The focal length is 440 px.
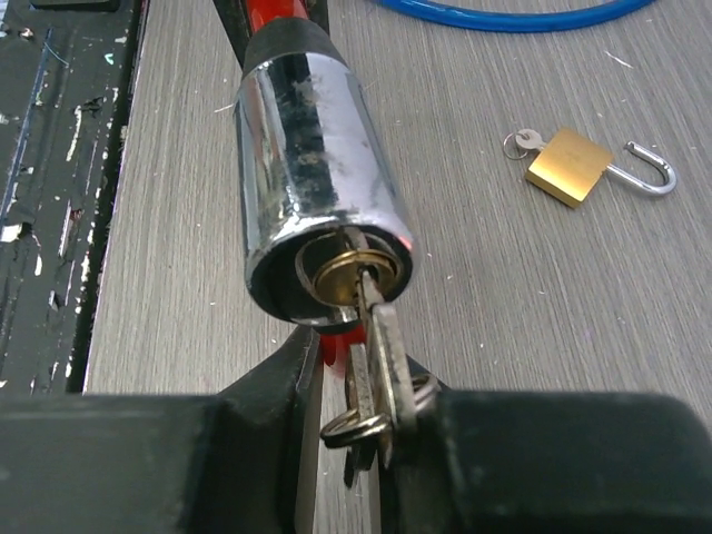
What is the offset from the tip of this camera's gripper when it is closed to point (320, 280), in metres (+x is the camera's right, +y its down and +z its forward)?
(-0.002, -0.016, -0.081)

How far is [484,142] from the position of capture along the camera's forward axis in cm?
30.6

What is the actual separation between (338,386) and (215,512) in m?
0.209

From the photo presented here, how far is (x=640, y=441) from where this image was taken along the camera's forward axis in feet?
0.105

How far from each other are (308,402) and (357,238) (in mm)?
33

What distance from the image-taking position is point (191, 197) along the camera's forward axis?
0.951 ft

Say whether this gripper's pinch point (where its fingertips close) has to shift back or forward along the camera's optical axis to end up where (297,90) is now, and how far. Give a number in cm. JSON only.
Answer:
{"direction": "back", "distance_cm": 7.3}

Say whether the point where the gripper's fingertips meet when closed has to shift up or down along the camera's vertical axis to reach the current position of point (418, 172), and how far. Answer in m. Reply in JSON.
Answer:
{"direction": "up", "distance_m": 0.085}

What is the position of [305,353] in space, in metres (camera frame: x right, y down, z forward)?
(-0.011, 0.019, 0.105)

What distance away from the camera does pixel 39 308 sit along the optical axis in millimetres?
259

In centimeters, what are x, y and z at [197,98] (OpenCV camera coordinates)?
(-11.3, -12.9, 32.3)

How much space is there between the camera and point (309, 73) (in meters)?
0.079

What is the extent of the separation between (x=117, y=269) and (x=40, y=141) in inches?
4.83

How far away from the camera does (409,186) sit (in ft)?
0.961

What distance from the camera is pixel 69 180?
0.294m

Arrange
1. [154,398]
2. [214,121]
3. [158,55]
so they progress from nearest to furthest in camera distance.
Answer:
[154,398] → [214,121] → [158,55]

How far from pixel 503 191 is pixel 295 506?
26.4 centimetres

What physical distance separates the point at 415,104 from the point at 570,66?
0.420ft

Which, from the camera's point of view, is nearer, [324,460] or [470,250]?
[324,460]

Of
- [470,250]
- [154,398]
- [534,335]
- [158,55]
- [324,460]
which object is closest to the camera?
[154,398]

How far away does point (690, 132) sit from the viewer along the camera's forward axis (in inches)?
12.18

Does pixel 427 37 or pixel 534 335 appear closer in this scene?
pixel 534 335

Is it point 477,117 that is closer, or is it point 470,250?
point 470,250

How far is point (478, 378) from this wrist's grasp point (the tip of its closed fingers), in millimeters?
127

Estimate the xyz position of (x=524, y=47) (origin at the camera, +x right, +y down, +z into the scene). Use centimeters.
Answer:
(13.8, -17.8, 34.2)

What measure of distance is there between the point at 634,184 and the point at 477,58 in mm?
150

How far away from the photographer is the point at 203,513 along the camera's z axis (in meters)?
0.035
